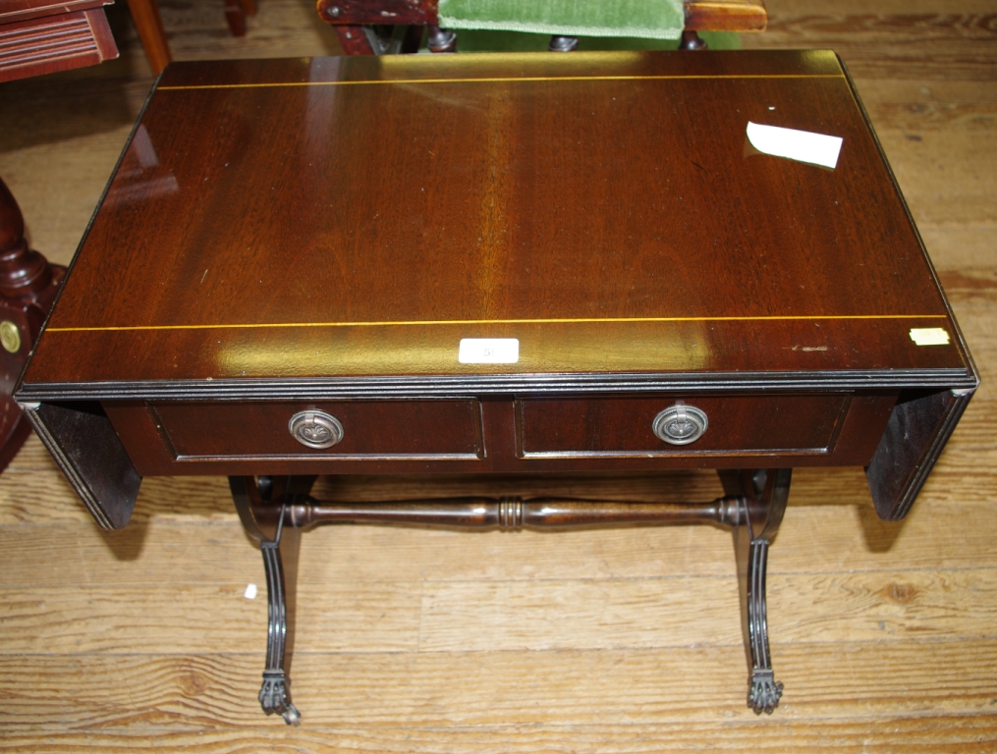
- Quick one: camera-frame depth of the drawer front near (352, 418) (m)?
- 1.13 m
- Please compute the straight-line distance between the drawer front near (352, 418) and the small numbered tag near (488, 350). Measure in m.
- 0.13 m
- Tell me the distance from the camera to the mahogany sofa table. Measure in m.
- 1.12 m
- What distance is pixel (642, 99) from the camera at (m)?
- 1.31 m
